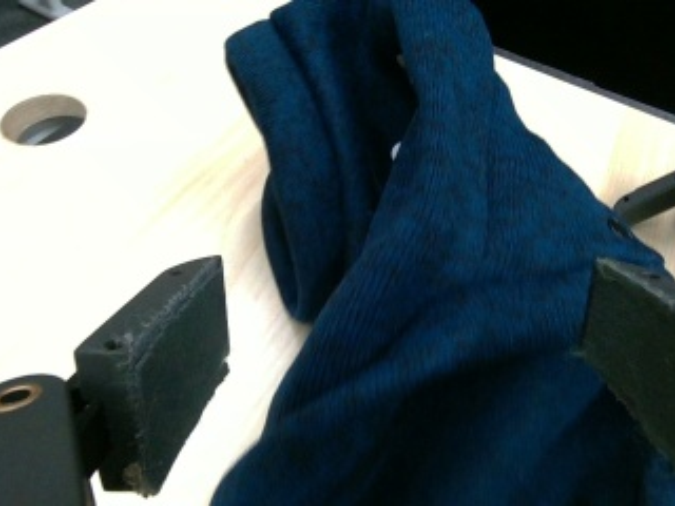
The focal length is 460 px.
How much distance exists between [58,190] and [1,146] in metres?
0.06

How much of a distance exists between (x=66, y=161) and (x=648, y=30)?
118.7 cm

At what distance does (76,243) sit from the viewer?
0.25 m

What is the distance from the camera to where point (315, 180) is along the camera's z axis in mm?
198

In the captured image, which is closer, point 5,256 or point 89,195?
point 5,256

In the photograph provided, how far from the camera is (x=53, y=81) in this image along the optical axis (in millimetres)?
325

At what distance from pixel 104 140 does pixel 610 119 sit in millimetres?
355

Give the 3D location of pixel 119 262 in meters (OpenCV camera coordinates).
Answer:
(-0.113, 0.005, 0.244)

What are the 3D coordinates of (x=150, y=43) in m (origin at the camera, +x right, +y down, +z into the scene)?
(-0.142, -0.160, 0.356)

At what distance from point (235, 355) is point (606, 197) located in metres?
0.25

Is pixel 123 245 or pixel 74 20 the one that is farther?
pixel 74 20

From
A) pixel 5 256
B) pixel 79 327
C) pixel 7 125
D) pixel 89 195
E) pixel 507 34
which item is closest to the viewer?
pixel 79 327

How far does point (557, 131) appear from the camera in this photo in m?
0.32

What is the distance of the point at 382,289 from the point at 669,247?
9.07 inches

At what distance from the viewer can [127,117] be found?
308mm

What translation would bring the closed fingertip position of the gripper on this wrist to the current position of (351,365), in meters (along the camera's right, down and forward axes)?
(-0.012, 0.027, 0.026)

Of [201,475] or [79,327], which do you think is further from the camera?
[79,327]

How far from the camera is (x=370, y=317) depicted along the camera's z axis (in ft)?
0.45

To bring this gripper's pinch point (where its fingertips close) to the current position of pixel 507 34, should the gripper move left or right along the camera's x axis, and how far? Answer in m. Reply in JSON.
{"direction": "right", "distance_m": 0.458}

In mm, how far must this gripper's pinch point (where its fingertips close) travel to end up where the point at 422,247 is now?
27

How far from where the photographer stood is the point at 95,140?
294 mm

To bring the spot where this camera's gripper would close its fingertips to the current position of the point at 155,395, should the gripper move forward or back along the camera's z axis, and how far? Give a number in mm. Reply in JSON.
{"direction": "back", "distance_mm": 41}

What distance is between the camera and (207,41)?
0.36m

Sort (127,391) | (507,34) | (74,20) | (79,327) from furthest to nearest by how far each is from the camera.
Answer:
(507,34)
(74,20)
(79,327)
(127,391)

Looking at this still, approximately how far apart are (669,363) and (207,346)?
0.08 metres

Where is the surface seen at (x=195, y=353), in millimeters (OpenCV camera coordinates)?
(-25, 18, 83)

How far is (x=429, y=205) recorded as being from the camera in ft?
0.46
